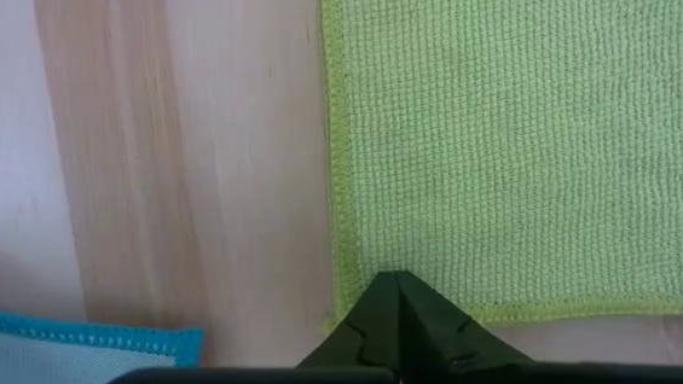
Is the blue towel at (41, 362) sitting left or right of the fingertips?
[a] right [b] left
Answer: [b]
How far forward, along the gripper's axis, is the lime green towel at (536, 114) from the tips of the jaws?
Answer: 14 millimeters
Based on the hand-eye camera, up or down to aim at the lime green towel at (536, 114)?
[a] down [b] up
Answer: [b]
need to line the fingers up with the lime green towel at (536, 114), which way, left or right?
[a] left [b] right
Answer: [b]
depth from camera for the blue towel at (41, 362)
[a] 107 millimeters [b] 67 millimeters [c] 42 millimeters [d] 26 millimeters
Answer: [a]
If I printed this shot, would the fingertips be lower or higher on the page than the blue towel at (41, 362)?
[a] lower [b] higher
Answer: [b]
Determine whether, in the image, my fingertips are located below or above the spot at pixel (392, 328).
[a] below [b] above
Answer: [b]
